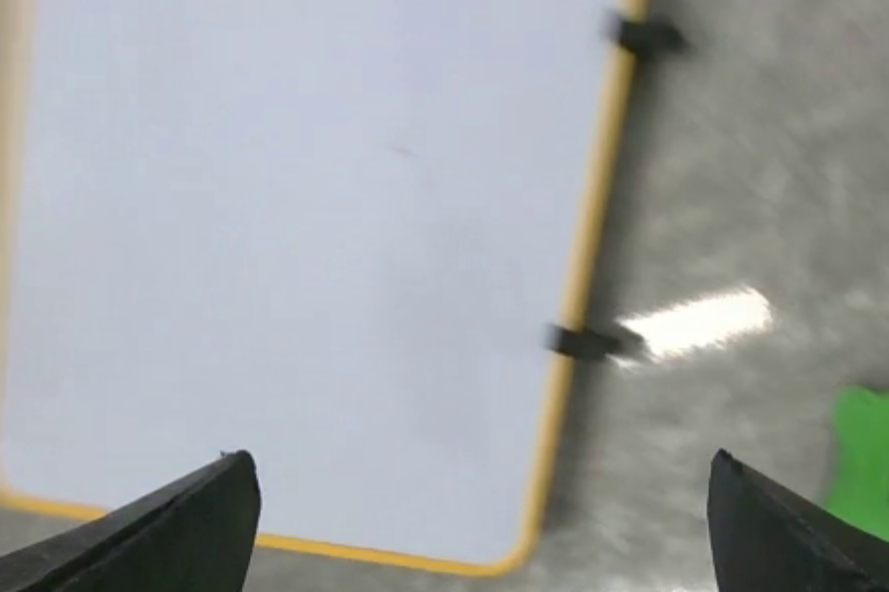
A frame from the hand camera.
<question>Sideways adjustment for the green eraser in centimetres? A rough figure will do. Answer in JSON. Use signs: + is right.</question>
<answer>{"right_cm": 16}</answer>
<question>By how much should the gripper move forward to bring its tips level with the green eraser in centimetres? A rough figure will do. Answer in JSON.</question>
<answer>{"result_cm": 11}</answer>
